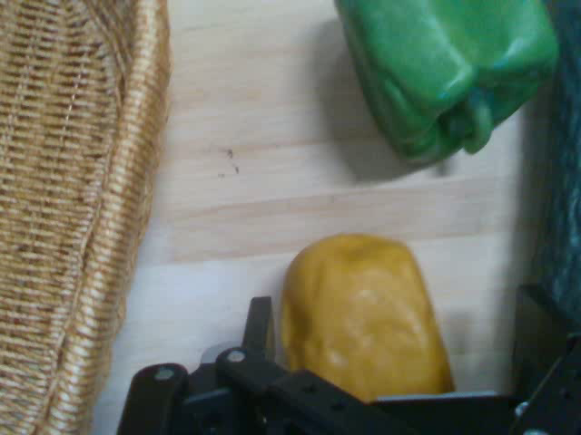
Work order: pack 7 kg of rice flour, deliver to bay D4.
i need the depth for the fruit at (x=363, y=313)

That's 19 cm.

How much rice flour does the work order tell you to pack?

7 kg

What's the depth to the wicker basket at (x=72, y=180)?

It's roughly 25 cm from the lens.

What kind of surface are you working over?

A light wooden surface

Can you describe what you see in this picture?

I see a shiny green bell pepper and a rounded mustard-yellow object on pale wood, with a woven wicker basket on the left, a dark blue-green edge on the right and black gripper parts at the bottom.

